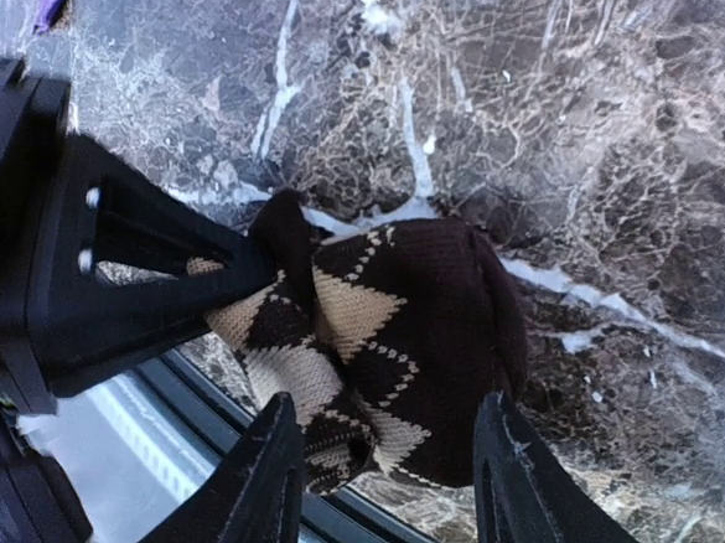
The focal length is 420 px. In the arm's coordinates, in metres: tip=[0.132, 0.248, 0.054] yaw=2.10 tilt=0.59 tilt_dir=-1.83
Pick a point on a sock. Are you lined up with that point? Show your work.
Sock: pixel (409, 321)
Spot straight below the gripper: (444, 337)
Gap right in the picture ≈ -0.010 m
Gap up in the picture ≈ 0.003 m
Picture right, in the arm's axes = (cos(yaw), sin(yaw)) = (cos(2.10), sin(2.10)) = (-0.505, 0.863)
Picture up, in the arm's axes = (-sin(yaw), cos(yaw)) = (-0.863, -0.505)
Move = gap right × picture right + gap up × picture up = -0.010 × (-0.505, 0.863) + 0.003 × (-0.863, -0.505) = (0.002, -0.010) m
Target = tip + move = (0.132, 0.248) + (0.002, -0.010) = (0.134, 0.238) m
Distance to move = √(0.002² + (-0.010)²) = 0.010 m
Lined up (within 0.02 m)? 0.010 < 0.02, so yes
